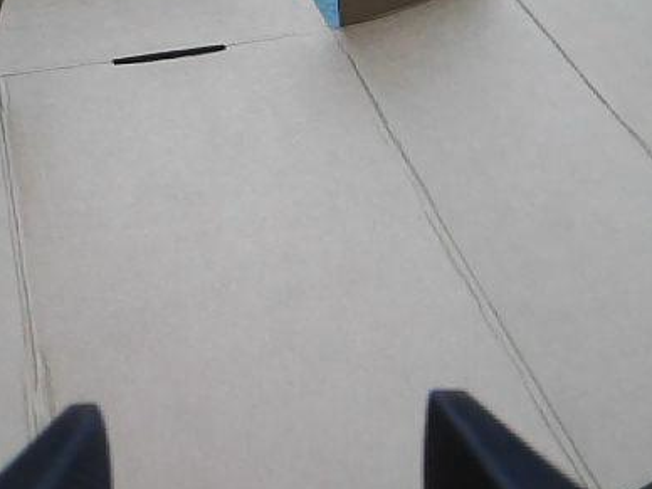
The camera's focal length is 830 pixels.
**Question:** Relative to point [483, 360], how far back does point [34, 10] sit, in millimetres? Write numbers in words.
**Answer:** one hundred thirty millimetres

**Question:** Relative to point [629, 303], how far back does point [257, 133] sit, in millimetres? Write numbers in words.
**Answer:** fifty-four millimetres

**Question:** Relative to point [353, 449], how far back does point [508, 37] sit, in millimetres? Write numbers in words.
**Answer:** one hundred sixty-seven millimetres

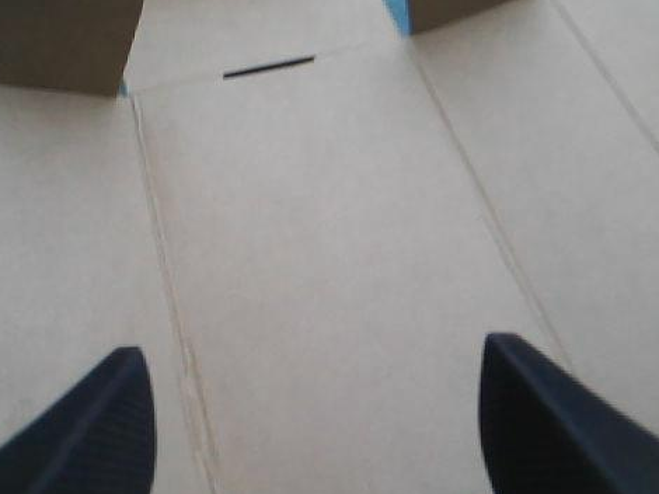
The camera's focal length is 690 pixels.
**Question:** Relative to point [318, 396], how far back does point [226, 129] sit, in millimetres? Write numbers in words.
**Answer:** seventy-five millimetres

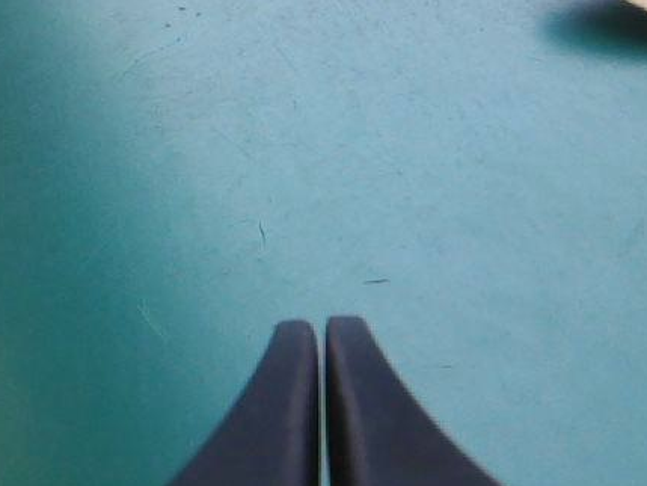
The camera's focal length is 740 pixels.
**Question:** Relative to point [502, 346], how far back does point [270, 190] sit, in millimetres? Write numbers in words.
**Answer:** forty-four millimetres

